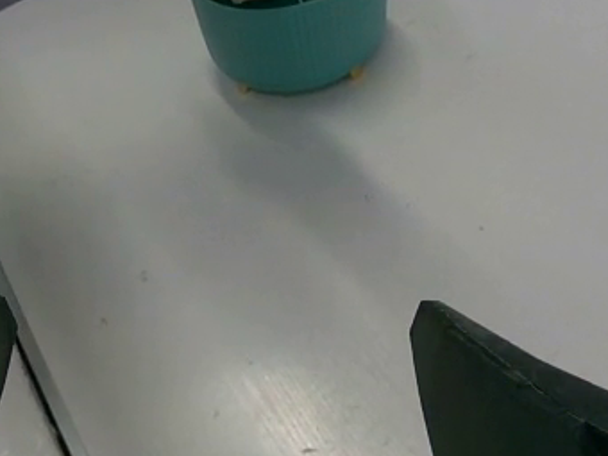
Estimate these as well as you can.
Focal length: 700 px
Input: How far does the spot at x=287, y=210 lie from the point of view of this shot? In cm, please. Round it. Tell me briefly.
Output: 49 cm.
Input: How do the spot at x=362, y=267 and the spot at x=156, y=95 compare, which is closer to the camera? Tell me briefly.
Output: The spot at x=362, y=267.
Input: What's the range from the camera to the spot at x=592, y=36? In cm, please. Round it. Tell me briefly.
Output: About 55 cm.
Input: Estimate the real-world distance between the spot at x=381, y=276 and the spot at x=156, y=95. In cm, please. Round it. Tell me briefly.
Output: Looks like 26 cm.
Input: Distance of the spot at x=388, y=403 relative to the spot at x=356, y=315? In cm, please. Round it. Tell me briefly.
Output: Close to 6 cm.
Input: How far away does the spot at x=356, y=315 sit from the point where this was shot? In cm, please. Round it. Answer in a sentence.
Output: I'd estimate 43 cm.
